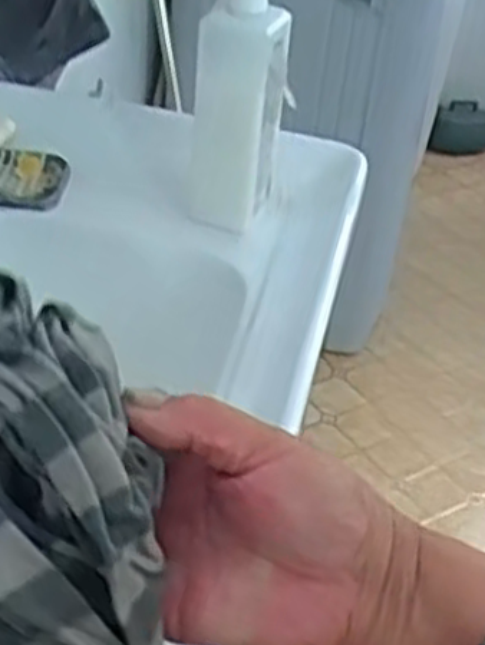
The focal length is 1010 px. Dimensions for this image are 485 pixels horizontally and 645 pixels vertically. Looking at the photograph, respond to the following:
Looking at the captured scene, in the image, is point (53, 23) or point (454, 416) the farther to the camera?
point (454, 416)

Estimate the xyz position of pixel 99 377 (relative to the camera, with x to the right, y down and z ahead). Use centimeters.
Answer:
(-4.8, 1.9, 33.7)

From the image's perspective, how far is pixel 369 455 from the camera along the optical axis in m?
1.991

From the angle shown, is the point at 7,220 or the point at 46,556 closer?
the point at 46,556

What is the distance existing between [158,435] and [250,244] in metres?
0.543

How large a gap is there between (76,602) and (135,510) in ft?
0.111

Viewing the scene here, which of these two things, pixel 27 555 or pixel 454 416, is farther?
pixel 454 416

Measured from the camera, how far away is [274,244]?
0.872 meters

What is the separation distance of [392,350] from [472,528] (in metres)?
0.518

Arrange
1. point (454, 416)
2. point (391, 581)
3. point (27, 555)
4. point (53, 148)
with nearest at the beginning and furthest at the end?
point (27, 555), point (391, 581), point (53, 148), point (454, 416)

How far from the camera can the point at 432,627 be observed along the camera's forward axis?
334mm

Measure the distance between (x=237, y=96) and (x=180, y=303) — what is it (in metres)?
0.174

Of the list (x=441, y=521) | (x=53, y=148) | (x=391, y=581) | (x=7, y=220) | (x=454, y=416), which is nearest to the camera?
(x=391, y=581)

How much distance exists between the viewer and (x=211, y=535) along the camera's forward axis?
0.360m

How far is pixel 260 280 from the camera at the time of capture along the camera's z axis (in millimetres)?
861

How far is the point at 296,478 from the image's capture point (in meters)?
0.339

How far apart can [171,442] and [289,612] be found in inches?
2.79

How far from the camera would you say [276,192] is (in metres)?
0.862

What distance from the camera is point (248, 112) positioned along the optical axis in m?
0.829

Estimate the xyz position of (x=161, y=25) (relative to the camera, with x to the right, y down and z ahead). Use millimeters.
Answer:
(-130, -475, 1679)

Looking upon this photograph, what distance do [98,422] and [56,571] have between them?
0.049 metres

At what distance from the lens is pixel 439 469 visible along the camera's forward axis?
1.983m

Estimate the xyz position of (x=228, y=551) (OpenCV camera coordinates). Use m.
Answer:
(-0.005, 0.082, 0.355)
